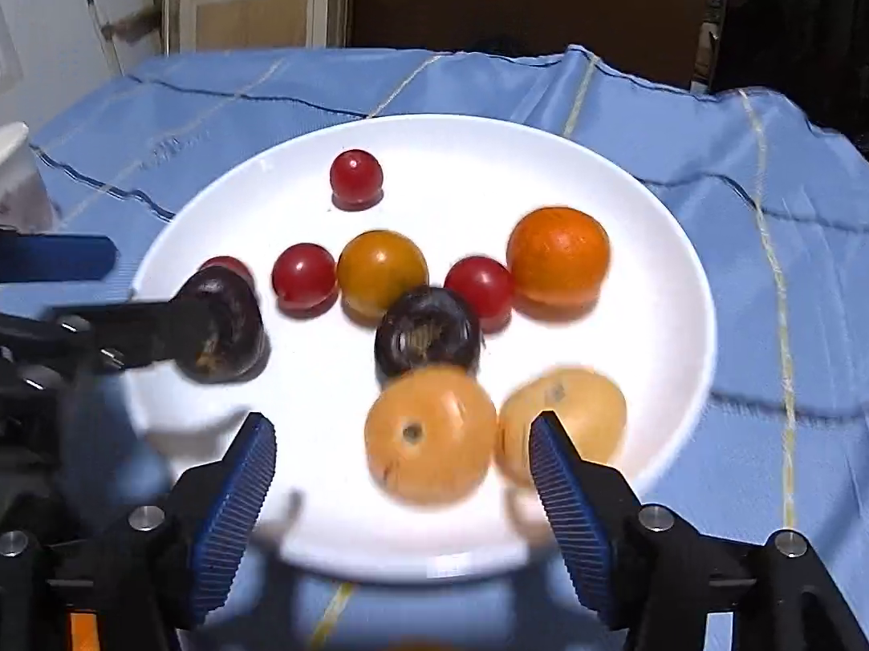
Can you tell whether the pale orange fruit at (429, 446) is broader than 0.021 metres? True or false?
True
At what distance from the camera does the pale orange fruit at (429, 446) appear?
15 centimetres
